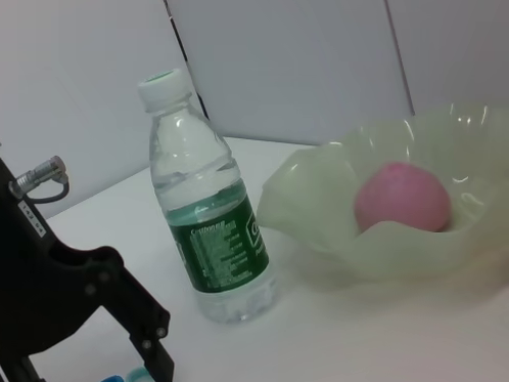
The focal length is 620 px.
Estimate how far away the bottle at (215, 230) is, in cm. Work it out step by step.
True span ≈ 17.9 cm
Edges: (156, 76), (250, 318)
Span in pixels = √((250 - 156)² + (318 - 76)²) = 260 px
Distance = focal length × true span / span in pixels = 620 × 17.9 / 260 = 42.7 cm
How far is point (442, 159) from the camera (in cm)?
51.2
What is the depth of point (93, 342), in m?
0.49
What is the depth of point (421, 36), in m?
0.53
